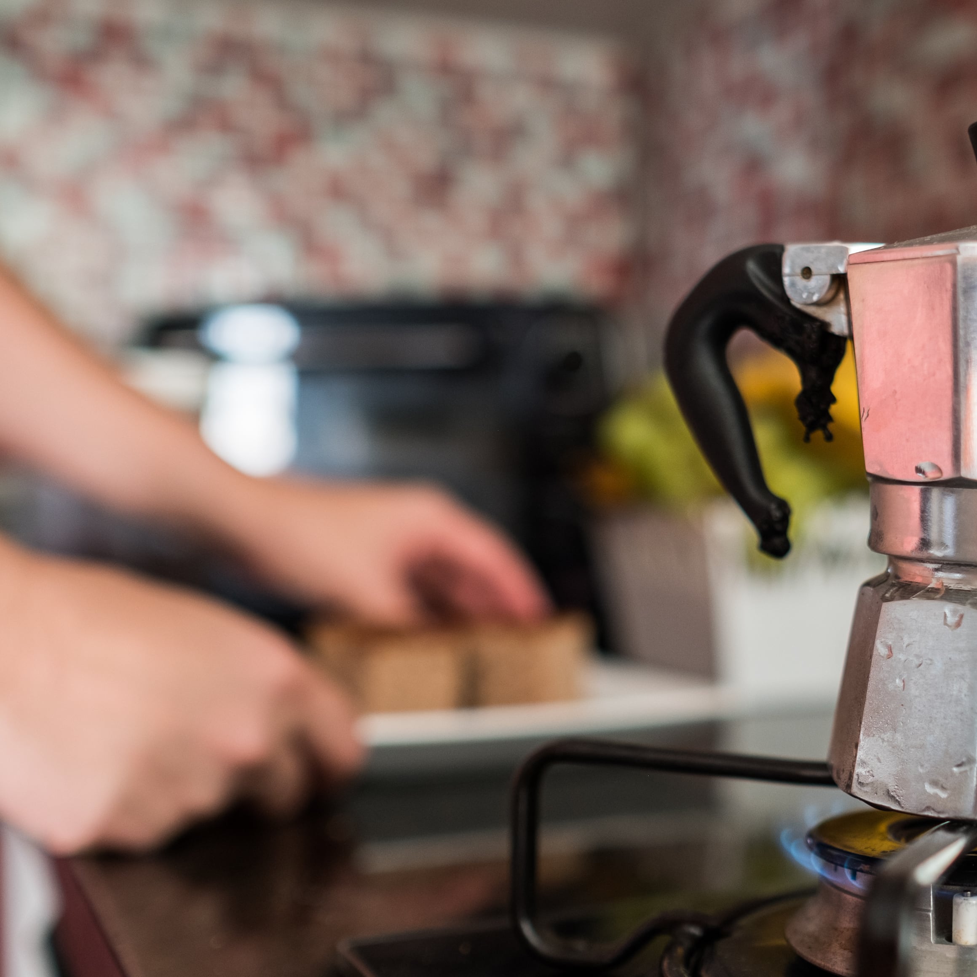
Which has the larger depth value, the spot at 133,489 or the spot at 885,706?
the spot at 133,489
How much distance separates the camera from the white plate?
82.2 centimetres
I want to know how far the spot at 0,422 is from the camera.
82.3 centimetres
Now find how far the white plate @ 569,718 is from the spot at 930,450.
43.3 centimetres
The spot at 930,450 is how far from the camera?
42.0 centimetres
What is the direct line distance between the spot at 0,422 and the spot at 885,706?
54.2 centimetres
